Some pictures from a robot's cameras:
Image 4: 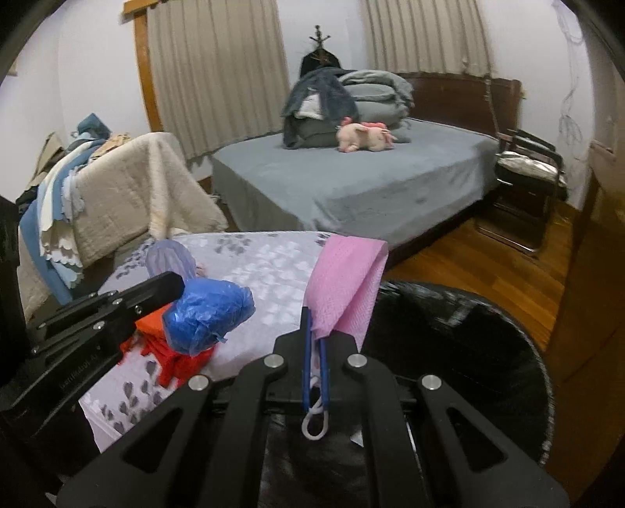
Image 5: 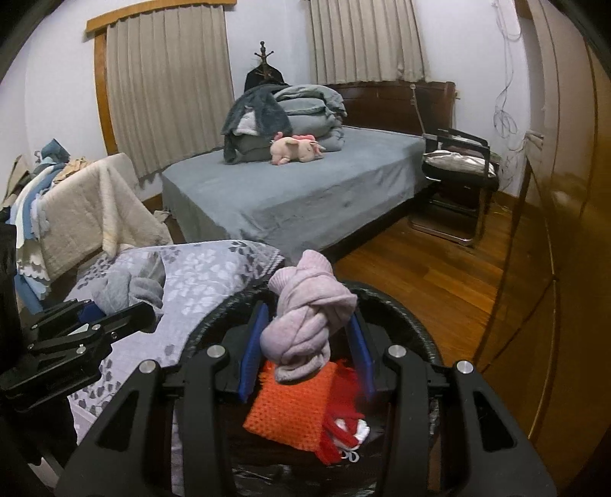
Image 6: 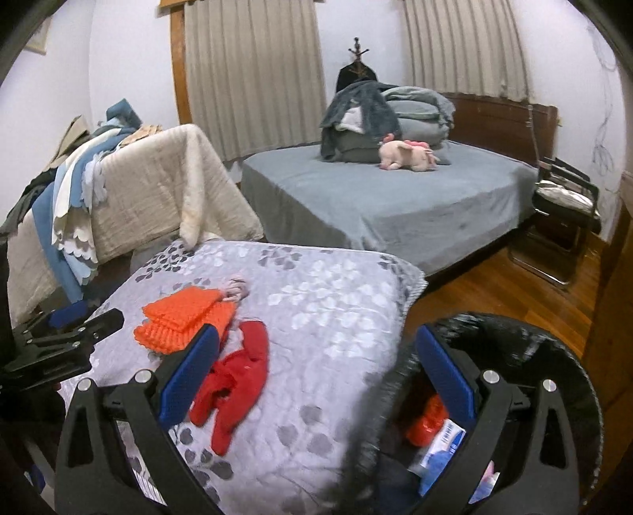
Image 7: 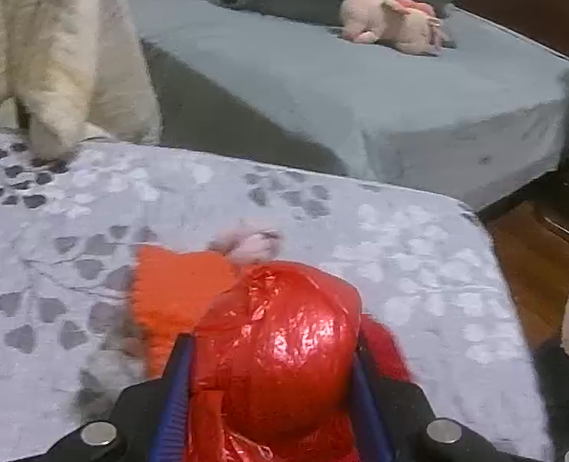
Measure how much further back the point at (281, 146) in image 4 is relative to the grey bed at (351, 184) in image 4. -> 78.0 cm
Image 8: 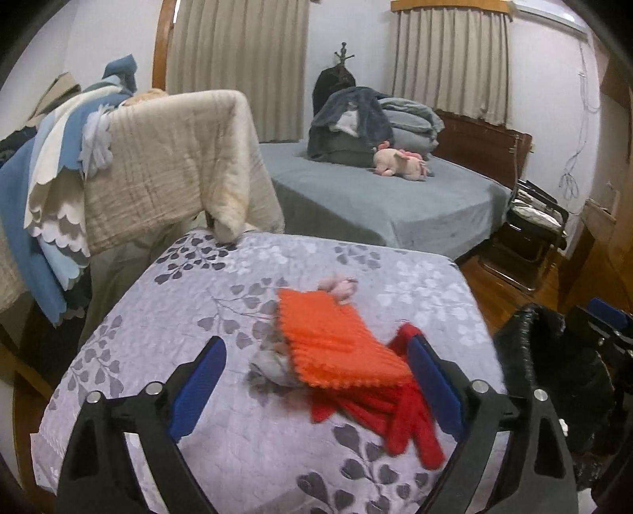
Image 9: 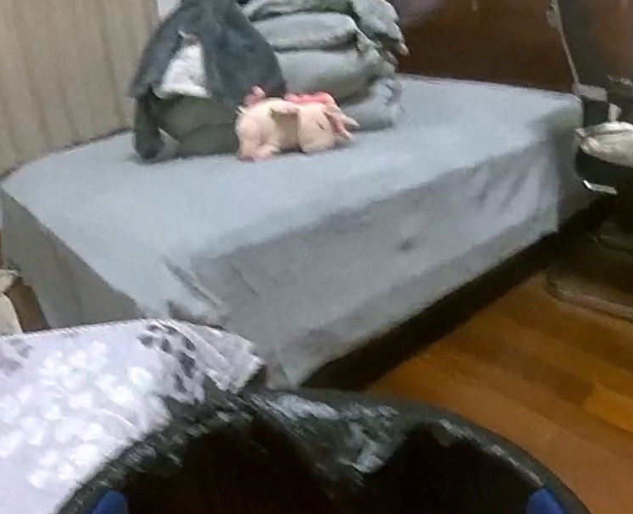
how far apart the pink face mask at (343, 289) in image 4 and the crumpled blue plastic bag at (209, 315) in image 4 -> 8.6 cm
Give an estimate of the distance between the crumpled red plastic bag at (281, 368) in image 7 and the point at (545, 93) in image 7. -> 153.8 cm
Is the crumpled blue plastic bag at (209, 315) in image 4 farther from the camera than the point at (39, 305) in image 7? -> no
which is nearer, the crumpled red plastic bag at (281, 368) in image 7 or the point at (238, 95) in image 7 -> the crumpled red plastic bag at (281, 368) in image 7
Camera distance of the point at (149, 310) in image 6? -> 24.5 cm
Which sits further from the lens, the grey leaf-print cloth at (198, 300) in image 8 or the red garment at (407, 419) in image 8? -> the grey leaf-print cloth
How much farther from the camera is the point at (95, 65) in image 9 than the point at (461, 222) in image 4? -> 117.2 cm
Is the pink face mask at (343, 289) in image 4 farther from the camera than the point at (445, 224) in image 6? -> no
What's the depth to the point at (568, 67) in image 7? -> 167.3 cm
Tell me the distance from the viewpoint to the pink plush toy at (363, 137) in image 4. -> 110.5 cm
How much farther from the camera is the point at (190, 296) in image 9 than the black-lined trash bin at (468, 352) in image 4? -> 52.3 cm
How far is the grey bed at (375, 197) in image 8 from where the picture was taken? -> 80.8 cm
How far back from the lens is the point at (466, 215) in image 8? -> 103.2 cm
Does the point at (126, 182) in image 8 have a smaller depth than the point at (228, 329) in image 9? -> yes
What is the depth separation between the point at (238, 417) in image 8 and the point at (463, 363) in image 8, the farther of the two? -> 5.2 cm
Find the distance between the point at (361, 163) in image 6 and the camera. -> 140.6 cm
